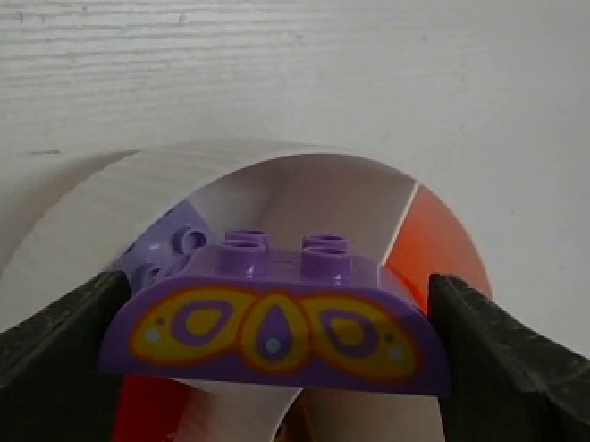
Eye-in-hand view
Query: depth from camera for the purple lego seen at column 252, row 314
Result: About 11.9 cm from the camera.
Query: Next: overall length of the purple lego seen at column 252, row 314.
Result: 5.0 cm, roughly.
